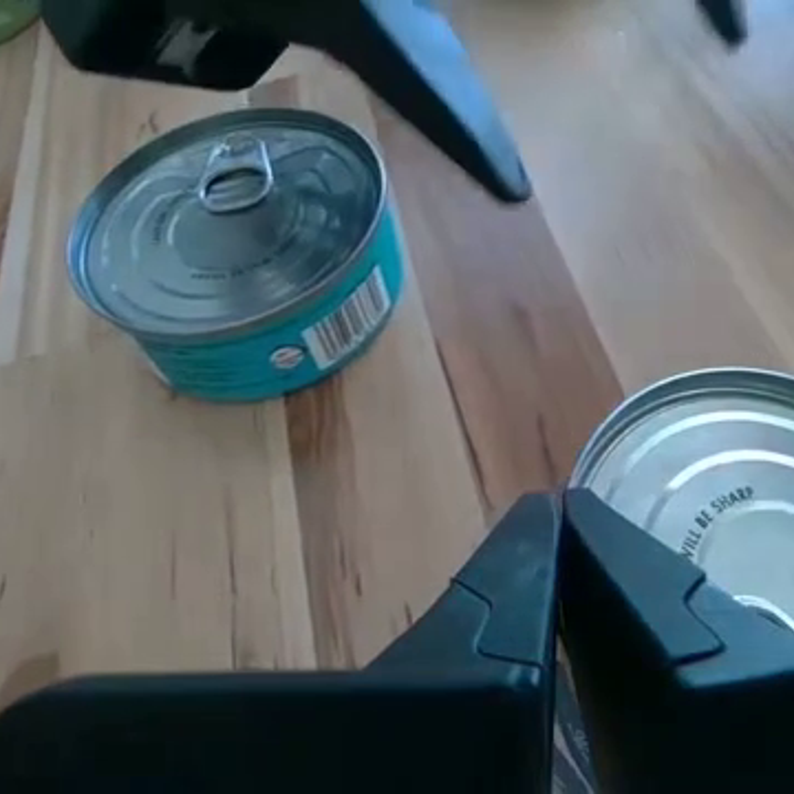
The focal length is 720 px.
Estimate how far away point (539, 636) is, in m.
0.06
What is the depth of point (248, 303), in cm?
17.3
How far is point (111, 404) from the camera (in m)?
0.20
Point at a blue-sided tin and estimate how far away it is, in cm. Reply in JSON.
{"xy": [234, 245], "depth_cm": 18.5}
